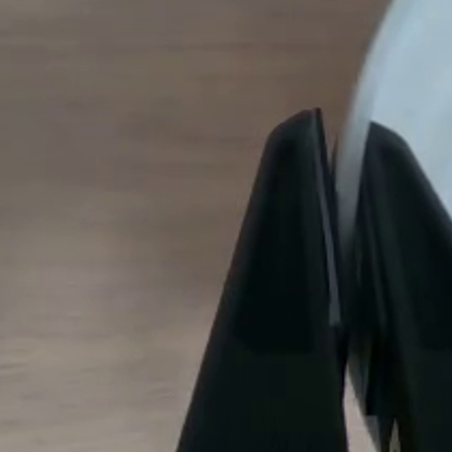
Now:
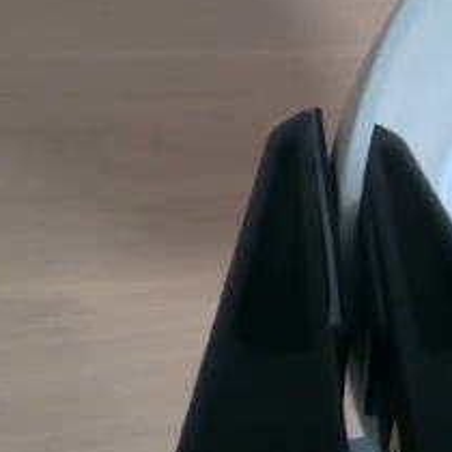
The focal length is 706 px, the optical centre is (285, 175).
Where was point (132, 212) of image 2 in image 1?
[113, 235]
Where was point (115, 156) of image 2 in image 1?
[86, 151]
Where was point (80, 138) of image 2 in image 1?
[33, 126]
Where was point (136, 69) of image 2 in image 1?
[116, 16]
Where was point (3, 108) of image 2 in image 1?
out of view
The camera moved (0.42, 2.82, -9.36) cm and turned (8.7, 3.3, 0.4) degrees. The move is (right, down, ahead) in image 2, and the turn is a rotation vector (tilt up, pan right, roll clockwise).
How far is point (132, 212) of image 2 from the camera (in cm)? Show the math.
Same point in image 1: (113, 235)
Lens distortion: small
Corrected for the turn = (113, 235) rotated by (-8.7, -3.3, -0.4) degrees = (65, 349)
Disparity in y = 349 - 212 = 137 px
Pixels from centre = 349 - 175 = 174 px
Depth = (focal length × move down - pixels from centre × move ahead) / disparity = (706 × 2.82 - 174 × (-9.36)) / 137 = (1990.92 - (-1628.64)) / 137 = 3619.56 / 137 = 26.4 cm
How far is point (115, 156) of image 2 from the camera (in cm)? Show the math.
Same point in image 1: (86, 151)
Lens distortion: small
Corrected for the turn = (86, 151) rotated by (-8.7, -3.3, -0.4) degrees = (40, 261)
Disparity in y = 261 - 156 = 105 px
Pixels from centre = 261 - 175 = 86 px
Depth = (focal length × move down - pixels from centre × move ahead) / disparity = (706 × 2.82 - 86 × (-9.36)) / 105 = (1990.92 - (-804.96)) / 105 = 2795.88 / 105 = 26.6 cm
